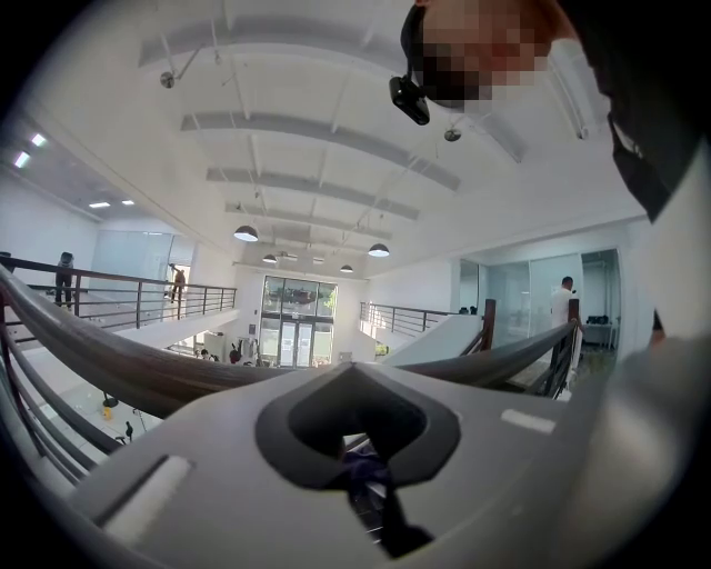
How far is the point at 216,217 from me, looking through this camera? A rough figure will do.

Close to 358 centimetres.

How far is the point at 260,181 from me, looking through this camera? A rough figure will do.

Close to 296 centimetres.

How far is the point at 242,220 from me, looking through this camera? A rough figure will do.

Close to 455 centimetres.

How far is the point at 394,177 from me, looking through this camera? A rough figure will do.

Close to 294 centimetres.

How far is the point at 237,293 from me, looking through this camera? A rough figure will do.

Close to 585 centimetres.

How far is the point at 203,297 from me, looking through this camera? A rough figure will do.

Close to 375 centimetres.

